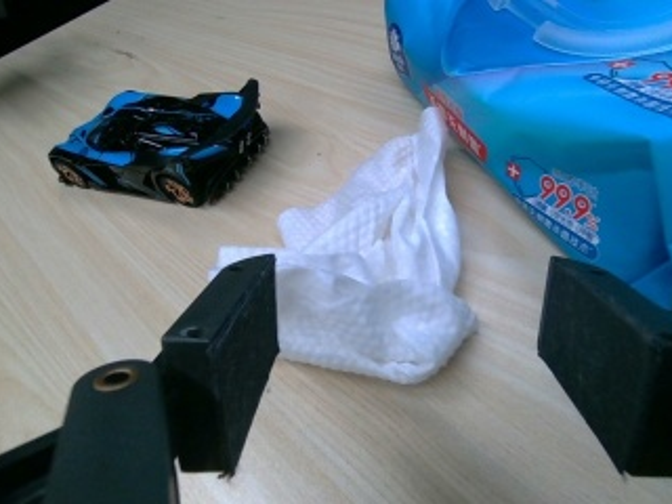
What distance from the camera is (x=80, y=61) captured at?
0.443m

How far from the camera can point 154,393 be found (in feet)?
0.204

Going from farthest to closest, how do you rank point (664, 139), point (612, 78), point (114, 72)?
1. point (114, 72)
2. point (612, 78)
3. point (664, 139)

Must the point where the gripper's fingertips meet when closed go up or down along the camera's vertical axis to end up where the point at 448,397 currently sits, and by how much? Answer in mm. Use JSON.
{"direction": "down", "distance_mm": 39}

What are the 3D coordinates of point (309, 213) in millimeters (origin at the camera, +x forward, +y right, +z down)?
(209, -12, -18)

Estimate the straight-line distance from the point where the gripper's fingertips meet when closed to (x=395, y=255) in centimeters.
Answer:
4.4

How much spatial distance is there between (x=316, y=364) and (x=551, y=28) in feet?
0.483

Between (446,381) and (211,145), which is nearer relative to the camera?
(446,381)

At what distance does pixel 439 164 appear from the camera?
181 millimetres

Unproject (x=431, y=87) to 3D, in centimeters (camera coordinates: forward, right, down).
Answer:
(20.0, 4.3, -7.3)

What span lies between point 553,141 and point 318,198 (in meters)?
0.113

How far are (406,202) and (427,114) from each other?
4.9 centimetres

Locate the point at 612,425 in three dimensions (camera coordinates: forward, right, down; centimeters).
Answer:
(7.2, 4.5, 2.8)

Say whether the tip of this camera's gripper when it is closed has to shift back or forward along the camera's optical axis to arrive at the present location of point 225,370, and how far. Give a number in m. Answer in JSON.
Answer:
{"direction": "back", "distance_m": 0.041}

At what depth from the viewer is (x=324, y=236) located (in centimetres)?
16.6

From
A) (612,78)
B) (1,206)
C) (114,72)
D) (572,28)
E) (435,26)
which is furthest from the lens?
(114,72)

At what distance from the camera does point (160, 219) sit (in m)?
0.244

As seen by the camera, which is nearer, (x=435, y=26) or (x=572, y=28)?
(x=572, y=28)

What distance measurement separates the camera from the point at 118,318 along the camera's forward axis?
0.672 ft

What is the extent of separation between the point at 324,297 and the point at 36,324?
154 mm

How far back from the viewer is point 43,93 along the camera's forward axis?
416mm

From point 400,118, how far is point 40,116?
1.005 ft

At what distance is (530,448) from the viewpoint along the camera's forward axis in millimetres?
124

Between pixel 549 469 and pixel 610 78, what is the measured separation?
11.5 cm

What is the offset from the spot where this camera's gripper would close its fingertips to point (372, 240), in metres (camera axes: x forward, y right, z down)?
(0.052, -0.003, -0.011)

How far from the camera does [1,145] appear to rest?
36.2cm

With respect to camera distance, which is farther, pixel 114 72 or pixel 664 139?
pixel 114 72
